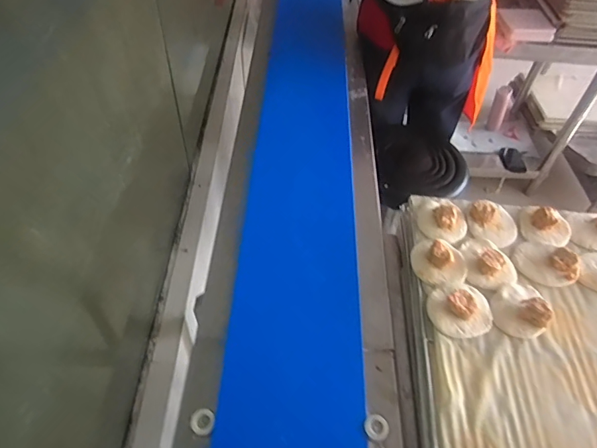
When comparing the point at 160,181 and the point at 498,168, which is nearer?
the point at 160,181

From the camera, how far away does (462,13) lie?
1.07 meters

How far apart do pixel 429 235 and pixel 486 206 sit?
0.13m

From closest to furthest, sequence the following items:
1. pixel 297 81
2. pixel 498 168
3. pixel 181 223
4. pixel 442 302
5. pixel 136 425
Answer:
pixel 442 302 < pixel 136 425 < pixel 297 81 < pixel 181 223 < pixel 498 168

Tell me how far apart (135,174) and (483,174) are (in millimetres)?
1529

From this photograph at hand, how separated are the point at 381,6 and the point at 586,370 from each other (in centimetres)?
92.5

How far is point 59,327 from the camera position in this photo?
1.25m

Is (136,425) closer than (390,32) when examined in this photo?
Yes

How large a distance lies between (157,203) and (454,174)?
2.832 ft

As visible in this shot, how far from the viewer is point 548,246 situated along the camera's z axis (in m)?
0.78

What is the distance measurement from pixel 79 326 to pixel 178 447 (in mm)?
802

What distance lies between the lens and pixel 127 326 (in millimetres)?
1163

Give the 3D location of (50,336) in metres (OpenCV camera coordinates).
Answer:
(-0.668, 0.302, 1.221)

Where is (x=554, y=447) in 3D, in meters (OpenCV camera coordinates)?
(0.332, 0.289, 0.562)

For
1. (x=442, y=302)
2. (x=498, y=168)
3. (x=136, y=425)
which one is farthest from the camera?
(x=498, y=168)

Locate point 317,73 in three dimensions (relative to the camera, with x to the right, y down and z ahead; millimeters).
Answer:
(51, -392, 1155)

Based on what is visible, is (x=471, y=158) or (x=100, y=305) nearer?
(x=100, y=305)

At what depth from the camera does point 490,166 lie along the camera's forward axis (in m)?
2.02

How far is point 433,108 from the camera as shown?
1281 mm

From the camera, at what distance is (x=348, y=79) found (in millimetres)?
1139

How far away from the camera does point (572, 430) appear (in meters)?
0.58

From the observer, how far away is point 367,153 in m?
0.97

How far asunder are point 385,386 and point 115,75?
72.9 centimetres
